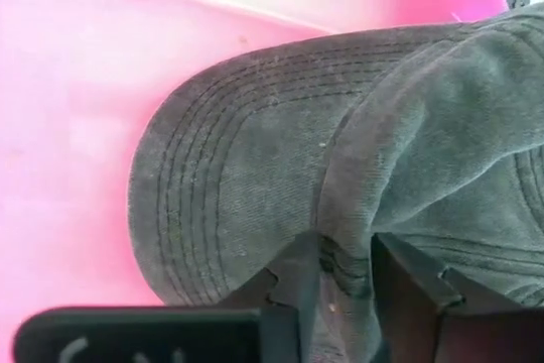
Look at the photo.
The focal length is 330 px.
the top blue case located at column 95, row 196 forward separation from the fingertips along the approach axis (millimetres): No top blue case in this image.
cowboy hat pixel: Not in view.
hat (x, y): column 290, row 160
